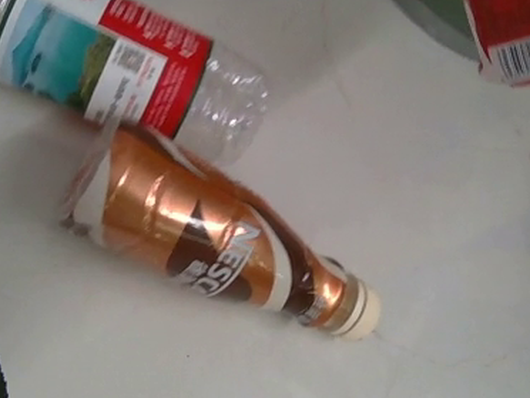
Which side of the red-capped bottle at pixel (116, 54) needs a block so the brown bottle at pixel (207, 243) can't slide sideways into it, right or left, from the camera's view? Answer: right
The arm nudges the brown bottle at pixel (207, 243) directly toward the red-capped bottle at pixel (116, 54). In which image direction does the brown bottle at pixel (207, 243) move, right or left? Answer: left
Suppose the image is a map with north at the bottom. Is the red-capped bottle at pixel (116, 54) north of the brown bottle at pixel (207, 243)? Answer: no
